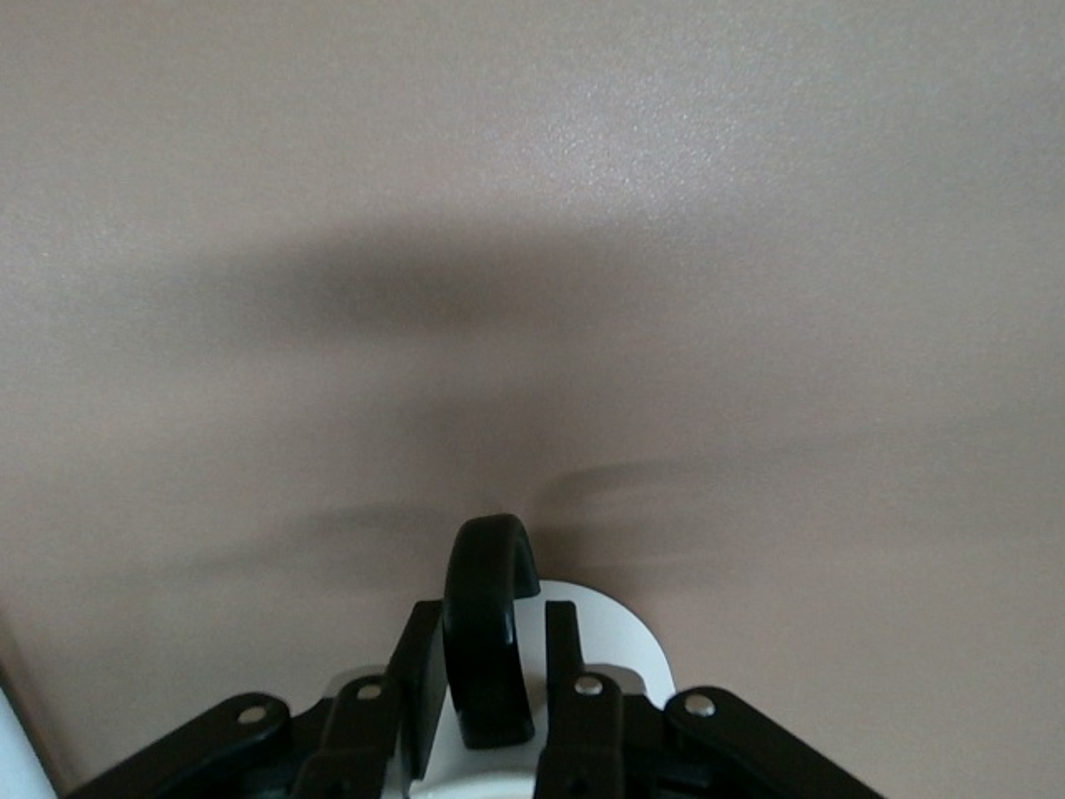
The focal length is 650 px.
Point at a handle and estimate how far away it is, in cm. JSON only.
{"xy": [491, 643], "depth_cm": 13.0}
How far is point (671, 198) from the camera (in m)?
0.178
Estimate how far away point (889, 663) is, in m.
0.216
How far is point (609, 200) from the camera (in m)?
0.178
